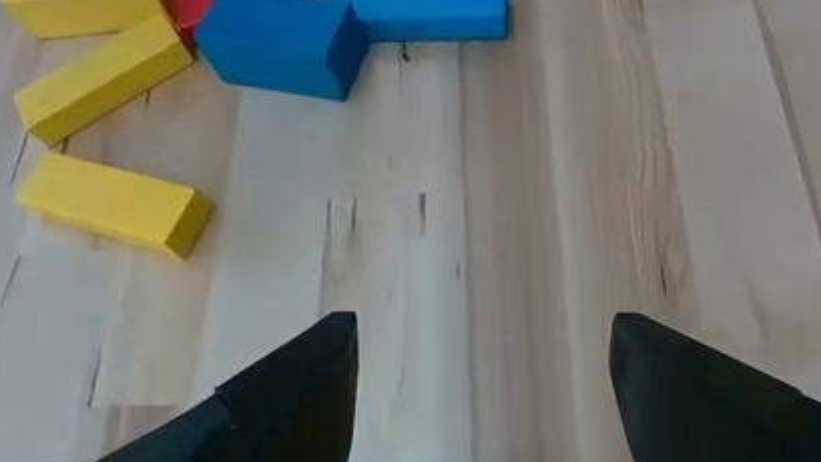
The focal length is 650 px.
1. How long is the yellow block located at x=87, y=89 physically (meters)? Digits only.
0.075
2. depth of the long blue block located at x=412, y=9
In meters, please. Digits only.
0.272
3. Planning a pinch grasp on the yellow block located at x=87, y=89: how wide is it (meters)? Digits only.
0.027
